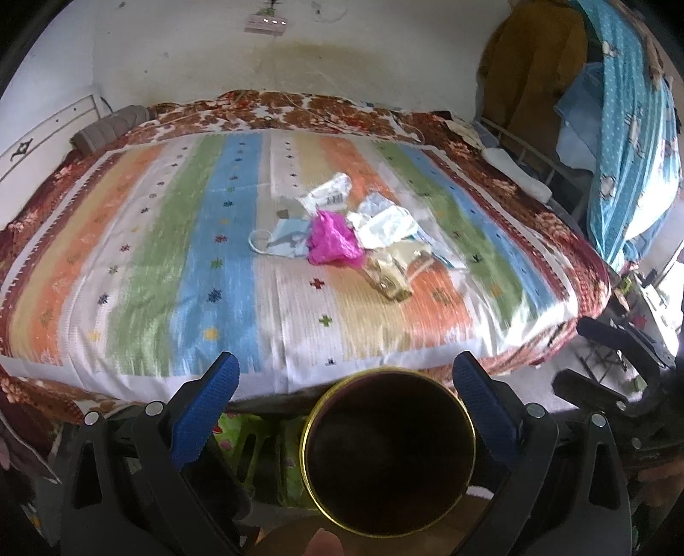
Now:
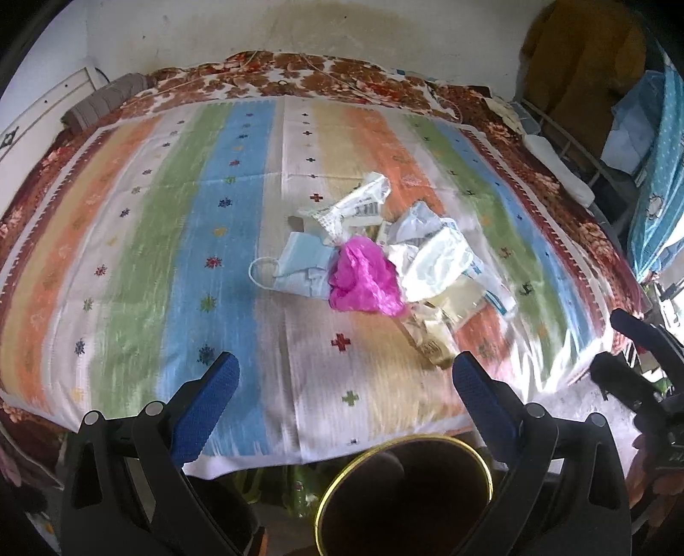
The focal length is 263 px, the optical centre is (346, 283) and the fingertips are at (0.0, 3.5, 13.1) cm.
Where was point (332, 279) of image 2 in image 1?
[309, 242]
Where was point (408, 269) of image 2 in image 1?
[362, 226]
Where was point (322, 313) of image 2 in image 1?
[302, 266]
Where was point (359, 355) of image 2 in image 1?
[331, 292]
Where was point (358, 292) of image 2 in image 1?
[327, 240]
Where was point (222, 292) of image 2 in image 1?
[228, 256]
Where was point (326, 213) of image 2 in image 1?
[303, 197]
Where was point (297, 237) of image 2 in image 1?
[284, 221]
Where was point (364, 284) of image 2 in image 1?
[330, 232]
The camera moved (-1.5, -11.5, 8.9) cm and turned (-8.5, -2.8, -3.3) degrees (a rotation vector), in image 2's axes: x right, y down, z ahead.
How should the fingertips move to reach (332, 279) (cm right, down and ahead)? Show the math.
In image 1: (309, 242)
Lens distortion: small
Without the rotation = (309, 242) rotated by (8.5, 2.8, 3.3) degrees = (325, 199)
Parallax in y = 199 - 279 = -80 px
Pixels from centre = 199 - 283 = -84 px
Depth = (focal length × move down - pixels from centre × move ahead) / parallax = (263 × (-11.5) - (-84) × 8.9) / (-80) = (-3024.5 - (-747.6)) / (-80) = -2276.9 / (-80) = 28.5 cm
Right of the camera = (x - centre x) × depth / focal length = (332 - 346) × 28.5 / 263 = -1.5 cm
Down from the camera = (y - centre y) × depth / focal length = (279 - 283) × 28.5 / 263 = -0.4 cm
From the fingertips = (right, down, depth) - fingertips = (-1.5, -0.4, 28.5) - (0.0, 3.5, 13.1) = (-1.5, -3.9, 15.4) cm
Between the fingers? no
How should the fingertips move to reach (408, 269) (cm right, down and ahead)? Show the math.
In image 1: (362, 226)
Lens distortion: small
Without the rotation = (362, 226) rotated by (8.5, 2.8, 3.3) degrees = (381, 185)
Parallax in y = 185 - 269 = -84 px
Pixels from centre = 185 - 283 = -98 px
Depth = (focal length × move down - pixels from centre × move ahead) / parallax = (263 × (-11.5) - (-98) × 8.9) / (-84) = (-3024.5 - (-872.2)) / (-84) = -2152.3 / (-84) = 25.6 cm
Right of the camera ≈ 6.2 cm
Down from the camera ≈ -1.3 cm
From the fingertips = (right, down, depth) - fingertips = (6.2, -1.3, 25.6) - (0.0, 3.5, 13.1) = (6.2, -4.8, 12.5) cm
Between the fingers? no
